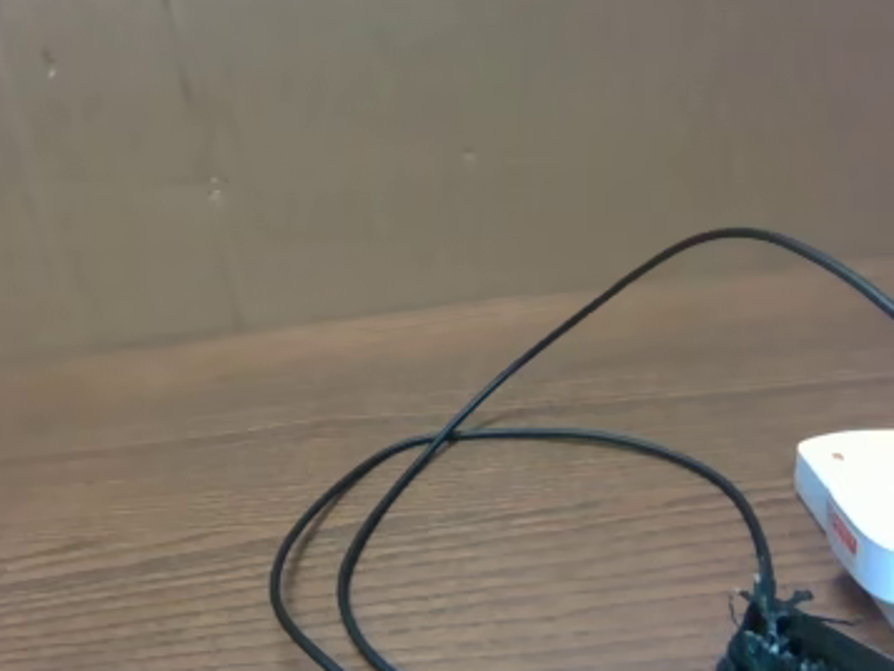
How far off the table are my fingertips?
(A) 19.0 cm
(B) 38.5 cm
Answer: (A)
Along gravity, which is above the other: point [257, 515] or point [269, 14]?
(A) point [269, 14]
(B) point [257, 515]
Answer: (A)
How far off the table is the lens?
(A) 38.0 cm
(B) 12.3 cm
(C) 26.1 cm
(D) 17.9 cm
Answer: (C)
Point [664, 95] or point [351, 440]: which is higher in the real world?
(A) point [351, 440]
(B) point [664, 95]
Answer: (B)
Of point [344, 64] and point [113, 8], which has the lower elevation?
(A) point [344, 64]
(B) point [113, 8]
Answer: (A)
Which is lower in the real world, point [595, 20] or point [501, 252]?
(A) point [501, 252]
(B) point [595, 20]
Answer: (A)
